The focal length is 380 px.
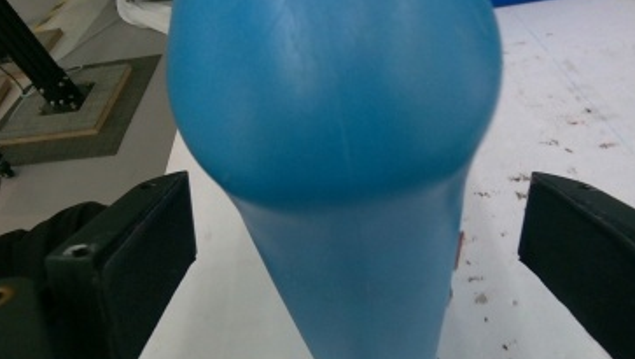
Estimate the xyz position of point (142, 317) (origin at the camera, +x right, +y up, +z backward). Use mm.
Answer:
(-33, -26, -73)

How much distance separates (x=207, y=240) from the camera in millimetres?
231

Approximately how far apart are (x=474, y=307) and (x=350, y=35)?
176 millimetres

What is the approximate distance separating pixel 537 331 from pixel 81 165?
1439 mm

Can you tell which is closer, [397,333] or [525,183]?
[397,333]

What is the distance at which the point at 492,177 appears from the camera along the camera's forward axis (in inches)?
8.96

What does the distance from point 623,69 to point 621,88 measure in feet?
0.074

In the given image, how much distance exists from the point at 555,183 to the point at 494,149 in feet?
0.541

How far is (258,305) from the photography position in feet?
0.659

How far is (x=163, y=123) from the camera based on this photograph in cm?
136.4

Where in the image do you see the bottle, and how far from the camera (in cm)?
(336, 133), 4.4 cm

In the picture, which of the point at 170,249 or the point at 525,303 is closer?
the point at 170,249

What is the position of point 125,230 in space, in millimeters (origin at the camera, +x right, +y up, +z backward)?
(-35, -9, -70)

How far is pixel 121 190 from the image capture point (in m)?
1.195

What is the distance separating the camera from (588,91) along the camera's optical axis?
25.9 cm

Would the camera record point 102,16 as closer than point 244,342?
No

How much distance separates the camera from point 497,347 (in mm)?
171

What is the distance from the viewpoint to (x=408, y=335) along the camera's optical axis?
90 mm
